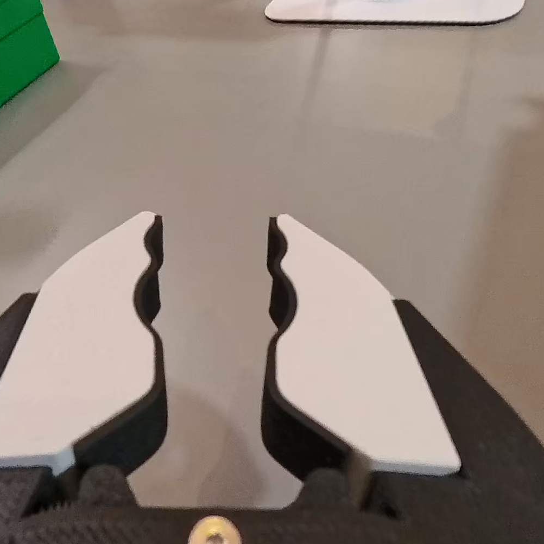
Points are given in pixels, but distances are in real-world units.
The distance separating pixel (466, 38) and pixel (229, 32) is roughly 21.6 cm.
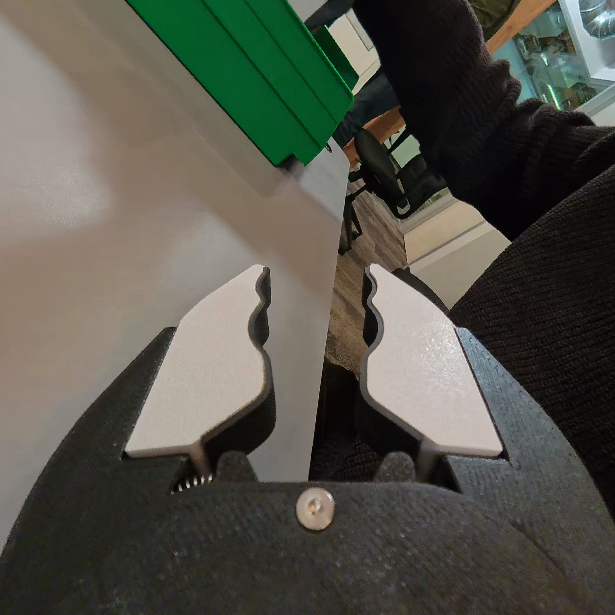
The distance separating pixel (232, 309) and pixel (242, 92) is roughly 26.8 cm.
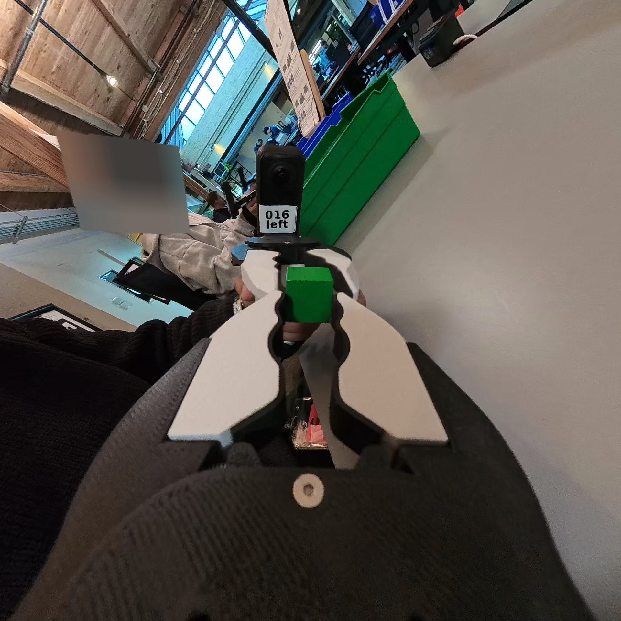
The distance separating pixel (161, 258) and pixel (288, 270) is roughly 106.5 cm.
